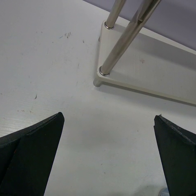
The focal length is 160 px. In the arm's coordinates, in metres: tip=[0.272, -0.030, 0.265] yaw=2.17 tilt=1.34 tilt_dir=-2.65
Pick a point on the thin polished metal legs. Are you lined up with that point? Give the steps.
Thin polished metal legs: at (125, 36)
Going straight down, the gripper lands at: (68, 150)
Gap right in the picture ≈ 0.050 m
Gap up in the picture ≈ 0.176 m
Picture right, in the arm's axes = (cos(yaw), sin(yaw)) = (cos(2.17), sin(2.17)) = (-0.564, 0.826)
Picture up, in the arm's axes = (-sin(yaw), cos(yaw)) = (-0.826, -0.564)
Move = gap right × picture right + gap up × picture up = 0.050 × (-0.564, 0.826) + 0.176 × (-0.826, -0.564) = (-0.174, -0.058) m
Target = tip + move = (0.272, -0.030) + (-0.174, -0.058) = (0.098, -0.088) m
Length of the move = √((-0.174)² + (-0.058)²) = 0.183 m
Lined up (within 0.02 m)? 0.183 ≥ 0.02, so no
